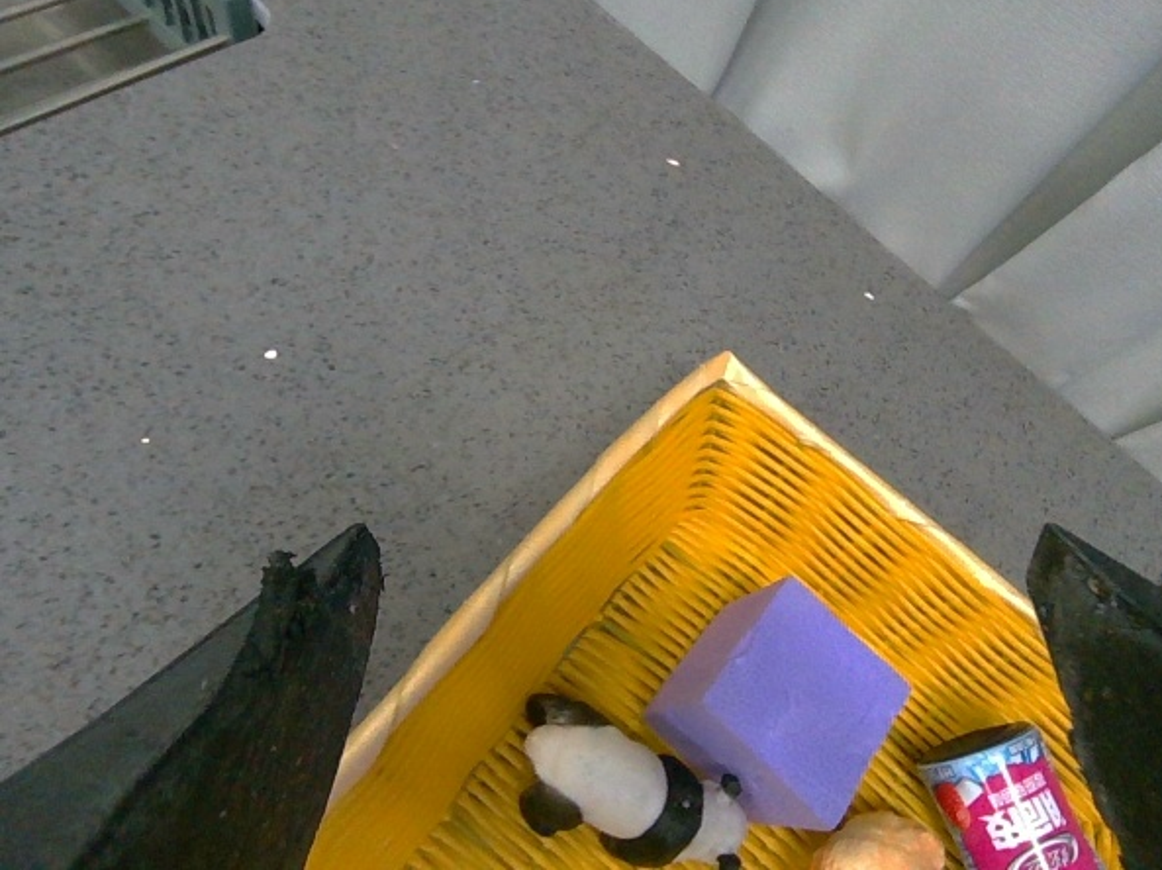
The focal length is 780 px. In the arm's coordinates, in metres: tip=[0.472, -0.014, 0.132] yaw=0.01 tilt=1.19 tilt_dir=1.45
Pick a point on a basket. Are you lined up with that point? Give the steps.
Basket: pixel (720, 498)
Where the gripper would land if lowered straight down: (443, 823)
Gap right in the picture ≈ 0.096 m
Gap up in the picture ≈ 0.128 m
Picture right, in the arm's axes = (cos(yaw), sin(yaw)) = (cos(0.01), sin(0.01)) = (1.000, 0.010)
Picture up, in the arm's axes = (-sin(yaw), cos(yaw)) = (-0.010, 1.000)
Move = gap right × picture right + gap up × picture up = 0.096 × (1.000, 0.010) + 0.128 × (-0.010, 1.000) = (0.095, 0.129) m
Goal = tip + move = (0.472, -0.014) + (0.095, 0.129) = (0.567, 0.115) m
Length of the move = √(0.095² + 0.129²) = 0.160 m
Lined up (within 0.02 m)? 0.160 ≥ 0.02, so no
